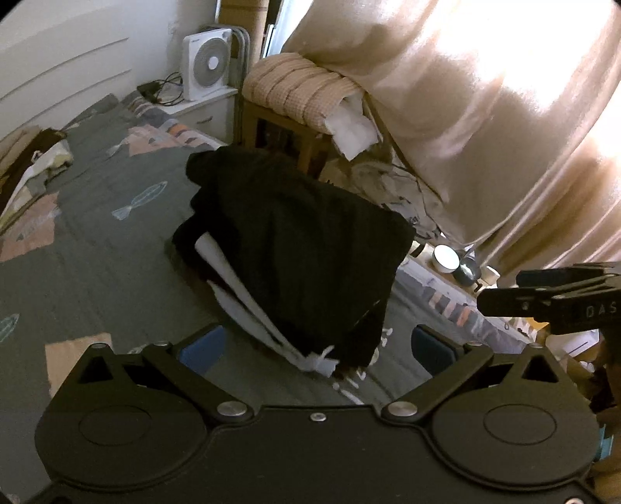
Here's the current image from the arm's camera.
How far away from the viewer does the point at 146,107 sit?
It's 0.917 m away.

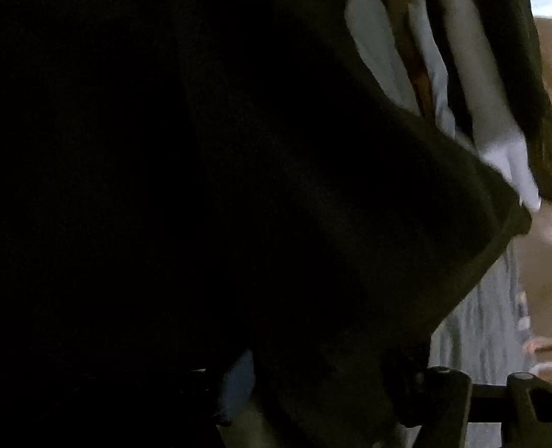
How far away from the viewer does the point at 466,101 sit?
It's 0.320 m away.

